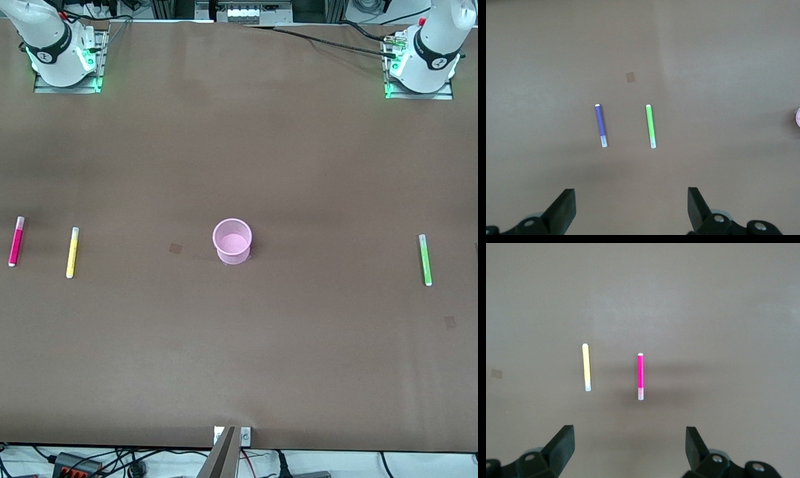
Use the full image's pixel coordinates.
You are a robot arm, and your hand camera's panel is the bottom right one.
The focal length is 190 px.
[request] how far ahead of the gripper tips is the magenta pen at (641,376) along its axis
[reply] 36.4 cm.
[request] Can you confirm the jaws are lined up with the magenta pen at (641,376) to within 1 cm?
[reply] Nope.
